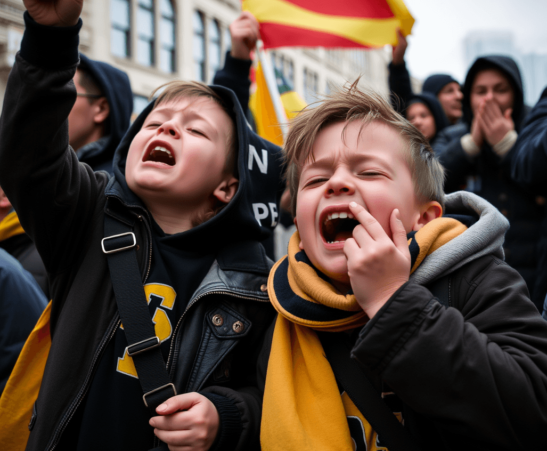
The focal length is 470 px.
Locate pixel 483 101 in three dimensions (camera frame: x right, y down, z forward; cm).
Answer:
(126, -75, 277)

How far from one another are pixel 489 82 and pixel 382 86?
33.5 metres

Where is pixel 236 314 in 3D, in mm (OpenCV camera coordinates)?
(-129, 306, 1618)

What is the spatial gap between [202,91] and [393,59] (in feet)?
6.44

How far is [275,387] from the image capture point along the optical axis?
4.47 feet

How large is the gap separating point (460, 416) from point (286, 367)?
1.70 ft

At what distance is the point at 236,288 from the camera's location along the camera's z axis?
162 centimetres

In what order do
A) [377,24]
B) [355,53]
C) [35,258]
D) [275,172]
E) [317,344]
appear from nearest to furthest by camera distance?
[317,344]
[275,172]
[35,258]
[377,24]
[355,53]

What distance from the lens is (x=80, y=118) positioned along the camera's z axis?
263 cm

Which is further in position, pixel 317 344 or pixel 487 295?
pixel 317 344

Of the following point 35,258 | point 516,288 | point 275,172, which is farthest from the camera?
point 35,258

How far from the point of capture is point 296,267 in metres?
1.44

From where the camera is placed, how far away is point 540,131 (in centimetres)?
231

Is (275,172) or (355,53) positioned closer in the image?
(275,172)

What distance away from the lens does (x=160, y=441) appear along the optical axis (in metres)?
1.47

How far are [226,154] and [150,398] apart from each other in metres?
0.98

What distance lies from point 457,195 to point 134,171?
1179 mm

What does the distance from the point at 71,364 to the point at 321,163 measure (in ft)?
3.29

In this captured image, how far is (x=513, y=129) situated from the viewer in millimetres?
2906

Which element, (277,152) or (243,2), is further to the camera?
(243,2)

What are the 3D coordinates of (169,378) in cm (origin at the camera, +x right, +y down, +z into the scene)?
(-32, 46, 143)

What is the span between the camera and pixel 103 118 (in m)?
2.71

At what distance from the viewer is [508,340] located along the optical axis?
1122 millimetres
